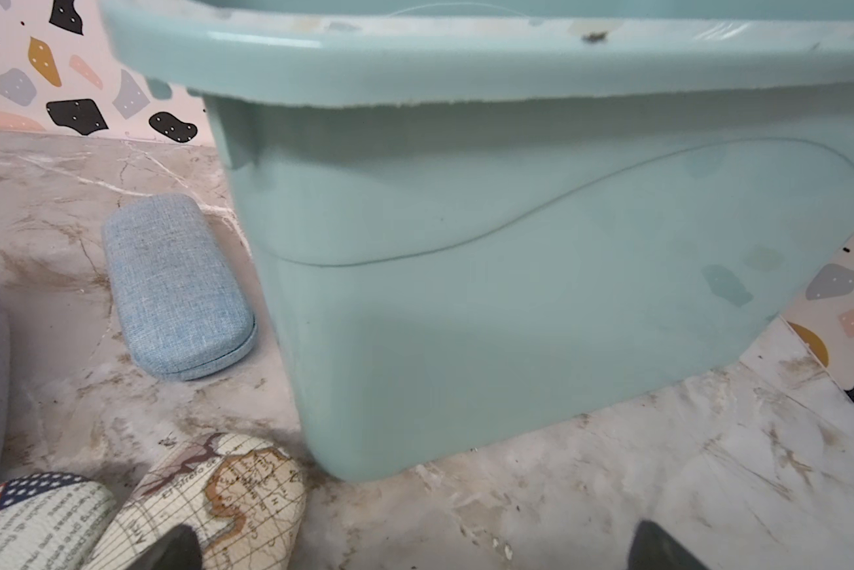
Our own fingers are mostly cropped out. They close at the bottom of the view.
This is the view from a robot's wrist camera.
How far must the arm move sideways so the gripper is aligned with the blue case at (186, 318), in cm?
Looks like 11.5 cm left.

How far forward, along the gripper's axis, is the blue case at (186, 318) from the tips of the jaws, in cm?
The blue case at (186, 318): 12.6 cm.

